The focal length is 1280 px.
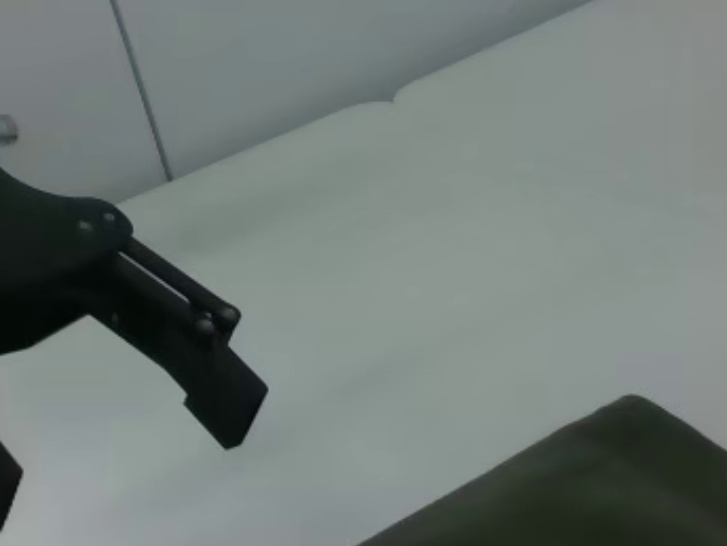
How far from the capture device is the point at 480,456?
1.645ft

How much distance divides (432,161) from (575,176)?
3.87 inches

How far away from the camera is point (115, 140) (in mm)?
830

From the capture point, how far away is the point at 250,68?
2.827 feet

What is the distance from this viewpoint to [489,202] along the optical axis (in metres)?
0.704

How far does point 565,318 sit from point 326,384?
110 mm

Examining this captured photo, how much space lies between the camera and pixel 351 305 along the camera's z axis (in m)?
0.634

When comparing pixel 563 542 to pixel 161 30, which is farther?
pixel 161 30

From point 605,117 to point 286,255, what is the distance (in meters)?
0.210

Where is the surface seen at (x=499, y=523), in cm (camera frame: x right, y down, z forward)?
(4.8, 8.9, 46.1)

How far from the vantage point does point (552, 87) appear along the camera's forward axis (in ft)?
2.715

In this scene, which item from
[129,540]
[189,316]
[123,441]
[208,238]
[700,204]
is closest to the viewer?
[189,316]

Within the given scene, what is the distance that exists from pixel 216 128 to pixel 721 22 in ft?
1.108

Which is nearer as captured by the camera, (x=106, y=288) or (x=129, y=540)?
(x=106, y=288)

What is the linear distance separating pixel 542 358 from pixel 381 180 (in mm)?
236

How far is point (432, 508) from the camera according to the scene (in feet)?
1.562

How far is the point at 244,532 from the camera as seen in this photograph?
0.493 meters

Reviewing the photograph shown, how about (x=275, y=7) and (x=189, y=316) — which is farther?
(x=275, y=7)

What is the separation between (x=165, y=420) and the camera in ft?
1.897

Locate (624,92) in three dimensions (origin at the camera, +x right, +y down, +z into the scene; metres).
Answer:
(0.158, -0.110, 0.796)

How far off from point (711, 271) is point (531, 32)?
39.0cm

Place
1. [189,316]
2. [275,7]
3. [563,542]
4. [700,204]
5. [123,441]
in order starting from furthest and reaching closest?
[275,7]
[700,204]
[123,441]
[563,542]
[189,316]

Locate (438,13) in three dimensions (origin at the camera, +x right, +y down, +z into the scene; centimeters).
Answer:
(5.3, -18.5, 91.8)
